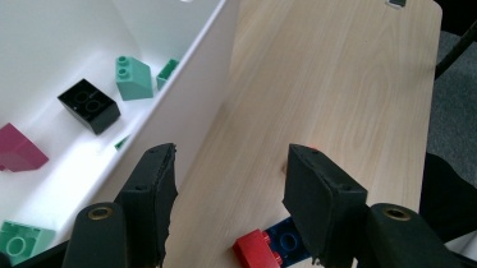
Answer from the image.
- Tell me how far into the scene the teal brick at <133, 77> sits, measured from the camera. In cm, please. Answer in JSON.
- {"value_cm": 26.5}
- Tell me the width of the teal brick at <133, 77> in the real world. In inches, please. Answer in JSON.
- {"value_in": 1.3}
